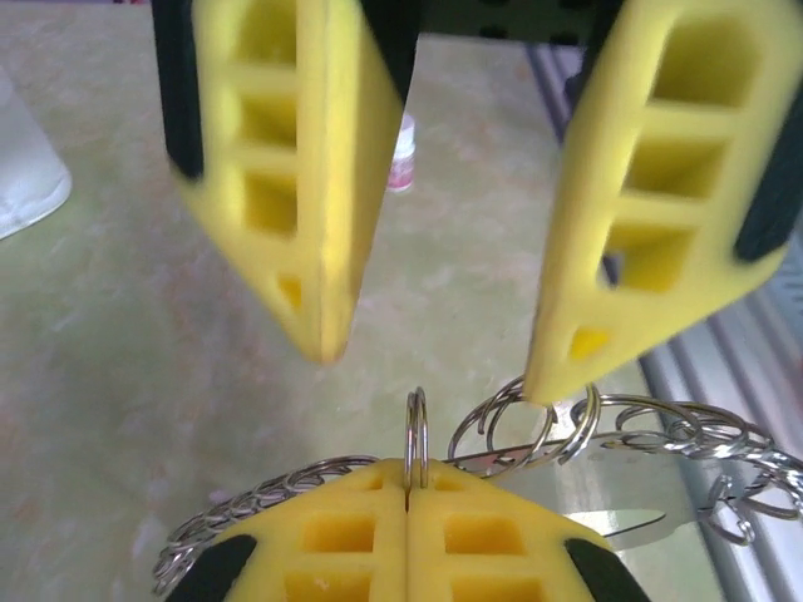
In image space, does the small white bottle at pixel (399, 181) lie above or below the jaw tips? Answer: The small white bottle at pixel (399, 181) appears above the jaw tips in the frame.
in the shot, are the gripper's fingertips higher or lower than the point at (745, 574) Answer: The gripper's fingertips are higher in the shot.
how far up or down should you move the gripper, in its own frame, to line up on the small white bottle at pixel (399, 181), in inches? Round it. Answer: Down by 1 inch.
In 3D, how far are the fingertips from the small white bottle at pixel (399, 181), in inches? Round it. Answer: ~12 inches.
